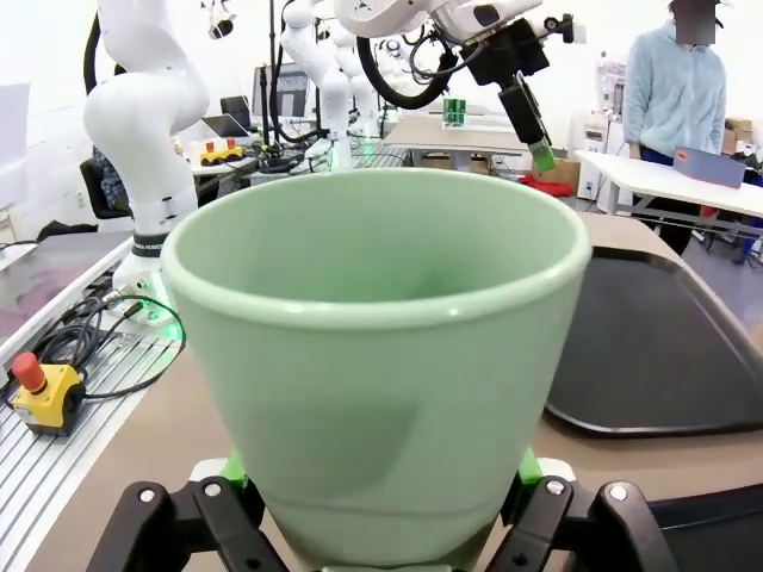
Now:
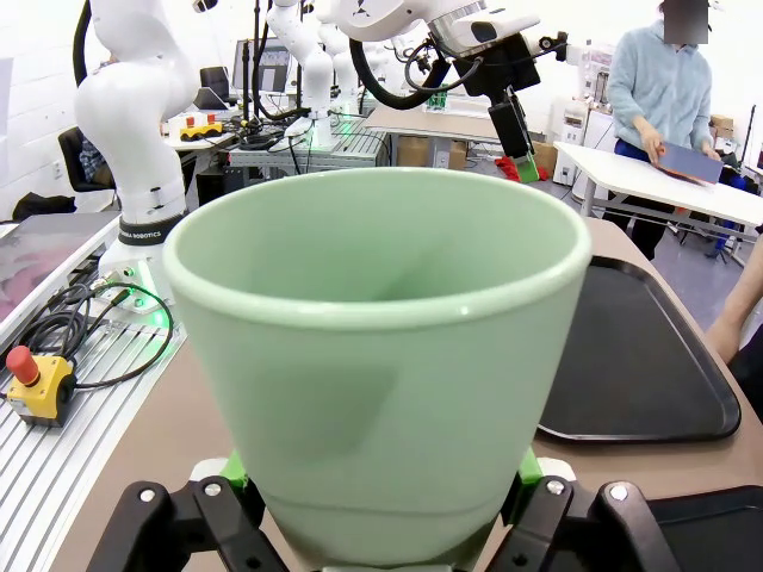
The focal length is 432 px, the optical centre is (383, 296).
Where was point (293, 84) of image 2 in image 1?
[313, 110]
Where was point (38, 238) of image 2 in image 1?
[56, 256]
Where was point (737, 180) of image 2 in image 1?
[760, 181]
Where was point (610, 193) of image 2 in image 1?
[635, 197]
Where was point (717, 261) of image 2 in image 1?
[744, 267]
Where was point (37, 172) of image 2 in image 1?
[60, 200]
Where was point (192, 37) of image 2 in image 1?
[210, 65]
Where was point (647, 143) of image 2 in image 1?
[669, 148]
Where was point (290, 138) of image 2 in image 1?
[310, 160]
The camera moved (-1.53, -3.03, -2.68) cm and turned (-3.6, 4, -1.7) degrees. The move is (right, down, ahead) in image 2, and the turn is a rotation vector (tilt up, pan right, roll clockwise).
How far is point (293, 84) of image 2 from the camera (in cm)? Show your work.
In image 1: (313, 110)
Lens distortion: too large to triangulate
Estimated depth ~ 238.1 cm
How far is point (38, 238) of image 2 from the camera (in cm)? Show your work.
In image 1: (56, 256)
Lens distortion: too large to triangulate
Estimated depth ~ 74.4 cm
